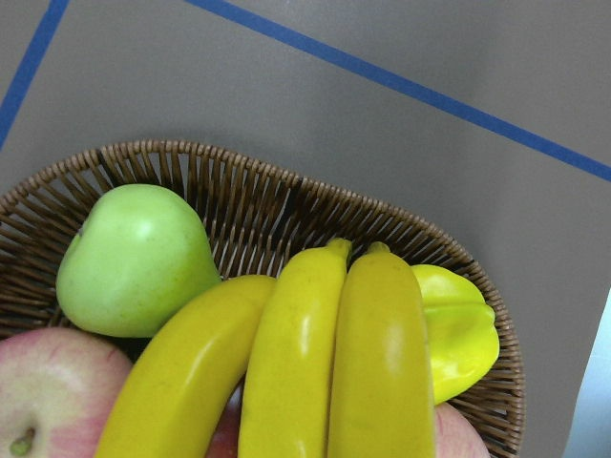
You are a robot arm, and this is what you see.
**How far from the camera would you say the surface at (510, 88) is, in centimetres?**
29.8 centimetres

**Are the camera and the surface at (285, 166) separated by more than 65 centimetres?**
Nope

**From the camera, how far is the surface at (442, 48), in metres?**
0.290 metres

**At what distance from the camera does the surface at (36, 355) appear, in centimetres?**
17.0 centimetres

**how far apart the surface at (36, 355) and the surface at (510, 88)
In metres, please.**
0.310 metres

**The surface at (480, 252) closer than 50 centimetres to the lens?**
Yep

